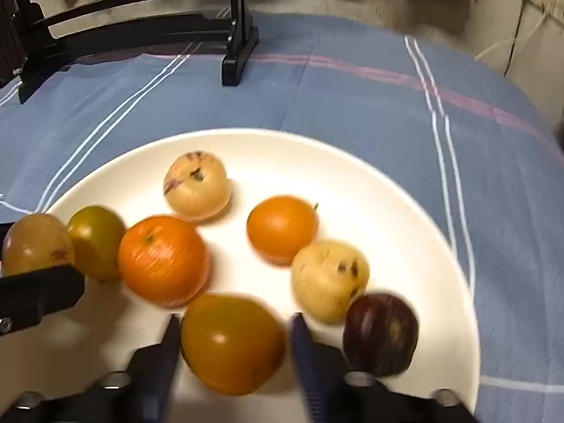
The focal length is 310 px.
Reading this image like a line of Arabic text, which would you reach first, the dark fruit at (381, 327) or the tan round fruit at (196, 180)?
the dark fruit
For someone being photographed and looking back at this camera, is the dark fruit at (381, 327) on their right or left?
left
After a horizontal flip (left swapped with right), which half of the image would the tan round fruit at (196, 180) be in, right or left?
right
